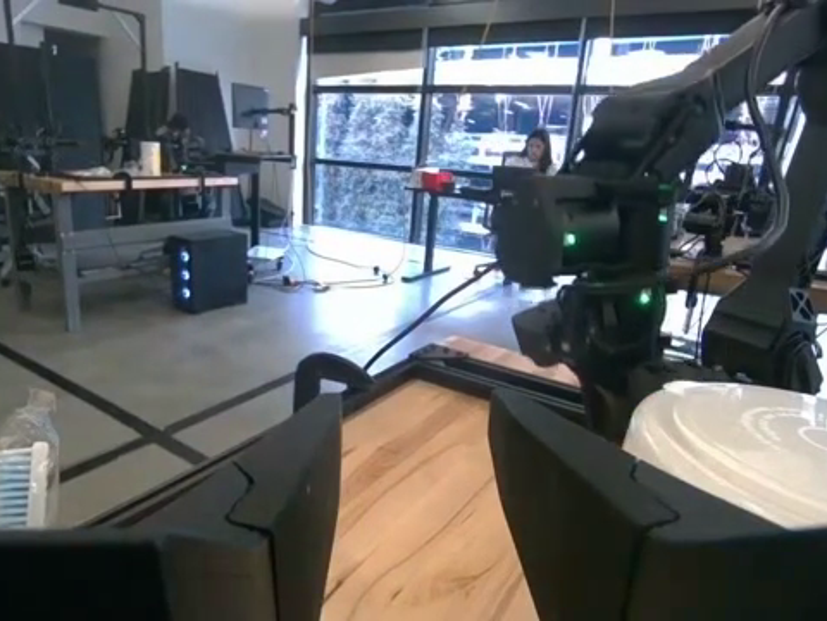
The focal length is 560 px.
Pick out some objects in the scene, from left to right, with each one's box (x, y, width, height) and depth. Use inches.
- white paper roll: [140, 141, 22, 35], 134.4 in
- black computer tower: [165, 229, 83, 85], 141.4 in
- black desk: [214, 152, 81, 95], 160.5 in
- black monitor: [233, 83, 37, 48], 165.9 in
- wooden workbench: [322, 338, 250, 283], 17.2 in
- black desk: [401, 186, 97, 97], 154.3 in
- red box: [422, 171, 33, 22], 161.8 in

